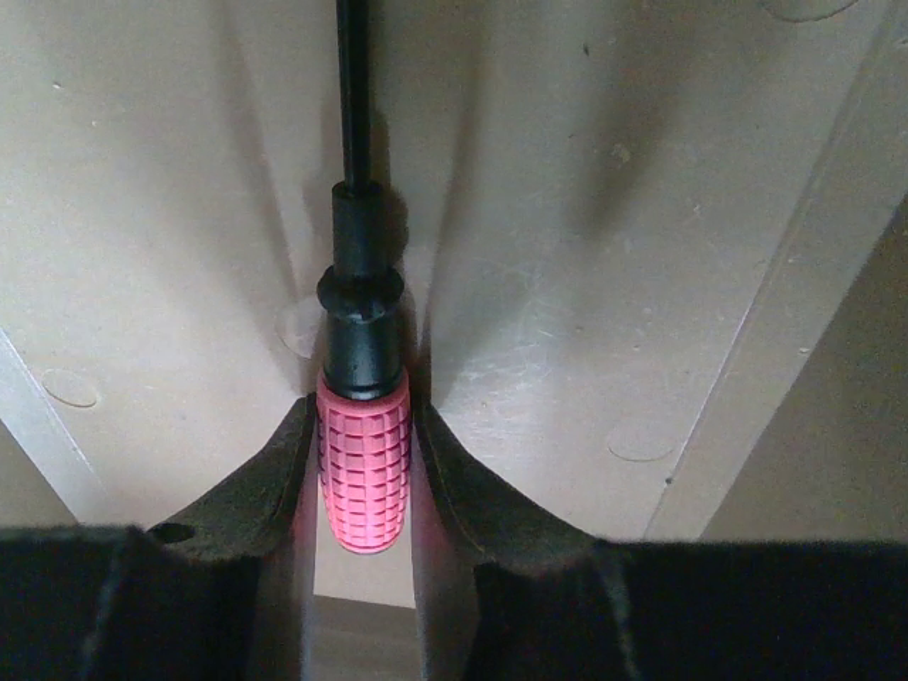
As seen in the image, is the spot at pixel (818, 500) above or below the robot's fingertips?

In the image, the spot at pixel (818, 500) is below the robot's fingertips.

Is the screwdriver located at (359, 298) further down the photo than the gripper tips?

No.

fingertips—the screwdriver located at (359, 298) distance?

4.3 centimeters from the fingertips.

